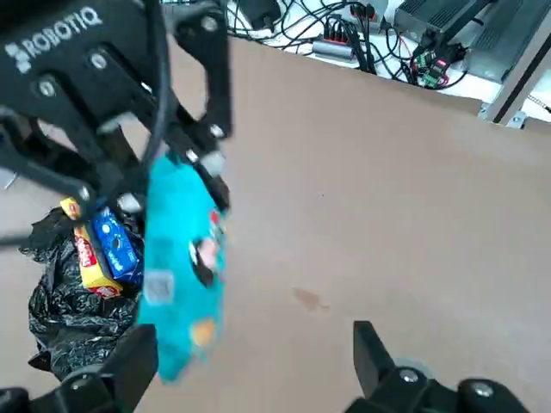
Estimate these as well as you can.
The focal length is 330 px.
how far the packet from gripper fingers
I need it in metres.
0.049 metres.
